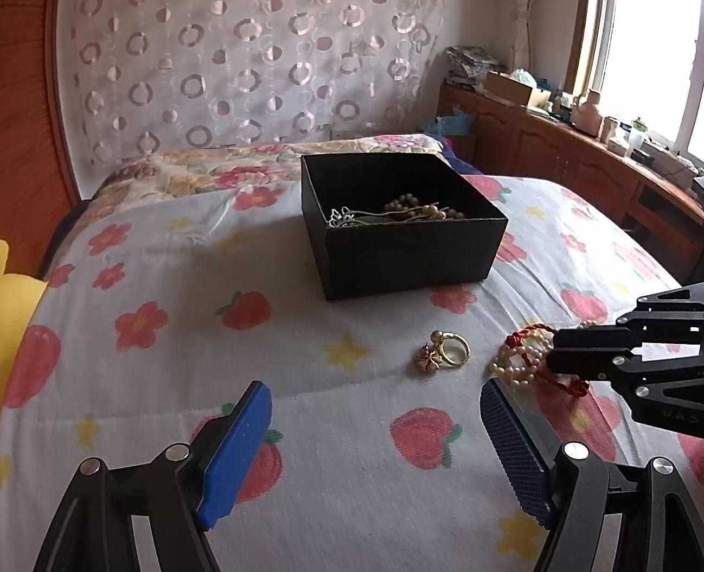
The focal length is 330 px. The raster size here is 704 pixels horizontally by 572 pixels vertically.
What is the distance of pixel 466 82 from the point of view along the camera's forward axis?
177.7 cm

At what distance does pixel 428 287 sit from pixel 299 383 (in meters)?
0.117

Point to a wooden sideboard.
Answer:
(584,156)

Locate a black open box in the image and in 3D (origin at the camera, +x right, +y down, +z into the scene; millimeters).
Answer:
[405, 231], at (31, -33, 195)

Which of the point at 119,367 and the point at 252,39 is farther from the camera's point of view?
the point at 252,39

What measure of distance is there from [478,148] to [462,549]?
79.99 inches

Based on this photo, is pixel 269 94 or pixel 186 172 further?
pixel 269 94

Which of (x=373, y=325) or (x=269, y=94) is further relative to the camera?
(x=269, y=94)

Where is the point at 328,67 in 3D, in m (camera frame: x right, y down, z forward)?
(-0.162, -1.309, 1.692)

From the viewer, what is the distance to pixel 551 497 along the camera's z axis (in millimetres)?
56

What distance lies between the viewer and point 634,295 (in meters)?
0.244

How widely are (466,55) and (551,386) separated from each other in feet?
7.451

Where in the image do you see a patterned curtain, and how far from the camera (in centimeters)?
[248, 63], 153.4 centimeters

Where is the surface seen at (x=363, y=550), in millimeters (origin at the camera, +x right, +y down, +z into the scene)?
(2, 110, 107)

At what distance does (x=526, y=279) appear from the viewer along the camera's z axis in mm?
250

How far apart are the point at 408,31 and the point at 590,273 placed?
2072mm

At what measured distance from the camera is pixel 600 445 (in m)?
0.137

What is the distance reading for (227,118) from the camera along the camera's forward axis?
1.709 m

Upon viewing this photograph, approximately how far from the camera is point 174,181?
3.138ft

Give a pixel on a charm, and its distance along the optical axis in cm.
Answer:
[445, 351], 19.1 cm

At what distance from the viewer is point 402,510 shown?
0.122 metres
